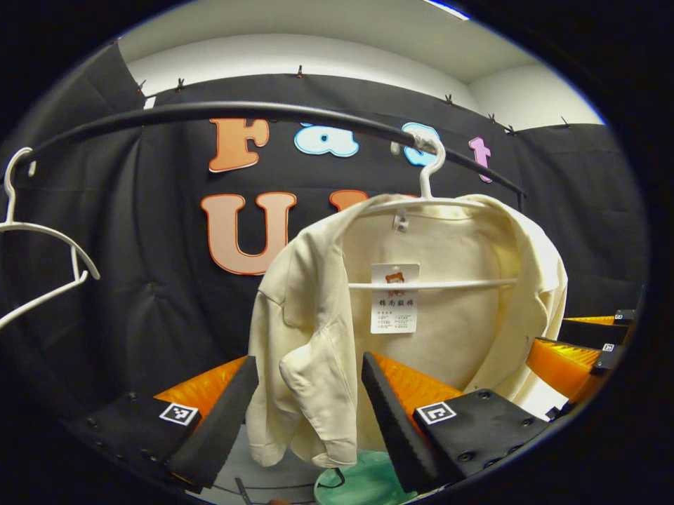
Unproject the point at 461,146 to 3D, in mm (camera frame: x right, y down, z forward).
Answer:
(551, -506, 752)

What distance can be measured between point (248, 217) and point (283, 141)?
0.329 metres

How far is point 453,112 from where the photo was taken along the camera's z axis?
0.729 metres

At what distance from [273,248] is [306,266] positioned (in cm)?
49.8

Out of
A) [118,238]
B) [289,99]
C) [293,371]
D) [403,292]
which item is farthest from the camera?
[289,99]

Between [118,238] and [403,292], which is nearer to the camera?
[403,292]

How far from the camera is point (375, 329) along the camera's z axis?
0.759 feet

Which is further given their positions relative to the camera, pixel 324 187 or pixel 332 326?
pixel 324 187

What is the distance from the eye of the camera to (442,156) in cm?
19.8

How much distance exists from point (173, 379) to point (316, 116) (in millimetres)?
930

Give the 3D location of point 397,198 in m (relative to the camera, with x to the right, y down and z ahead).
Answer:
(0.064, -0.064, 0.221)

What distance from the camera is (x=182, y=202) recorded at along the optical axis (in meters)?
0.622

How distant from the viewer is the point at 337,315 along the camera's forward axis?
0.216 metres

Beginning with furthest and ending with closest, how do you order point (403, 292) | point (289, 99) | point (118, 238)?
point (289, 99) > point (118, 238) > point (403, 292)

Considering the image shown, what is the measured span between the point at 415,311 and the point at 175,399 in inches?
9.19

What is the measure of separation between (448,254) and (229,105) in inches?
10.15

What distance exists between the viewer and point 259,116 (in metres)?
0.132

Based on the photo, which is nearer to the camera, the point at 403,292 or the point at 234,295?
the point at 403,292

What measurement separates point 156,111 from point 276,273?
227 mm

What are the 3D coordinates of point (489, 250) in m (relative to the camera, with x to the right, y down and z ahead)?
(0.180, -0.004, 0.220)

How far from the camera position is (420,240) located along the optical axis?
227 mm

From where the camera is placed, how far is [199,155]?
61.5 cm

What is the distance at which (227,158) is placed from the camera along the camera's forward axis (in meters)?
0.638
